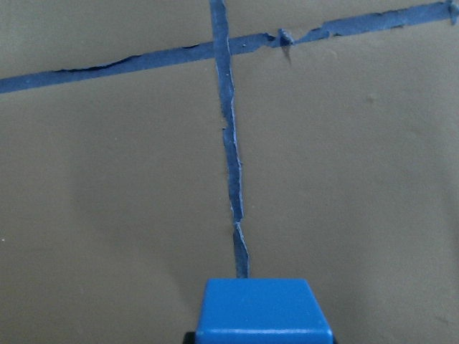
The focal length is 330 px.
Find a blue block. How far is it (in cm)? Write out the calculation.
Pixel: (246, 311)
Opposite edges: (201, 311), (320, 311)
Size in the image = 320 - 201 = 119 px
Real size ~ 4.3 cm
Depth = focal length * real size / size in the image = 330 * 4.3 / 119 = 11.9 cm
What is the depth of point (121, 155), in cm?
21.0
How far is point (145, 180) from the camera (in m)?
0.208
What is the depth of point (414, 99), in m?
0.178
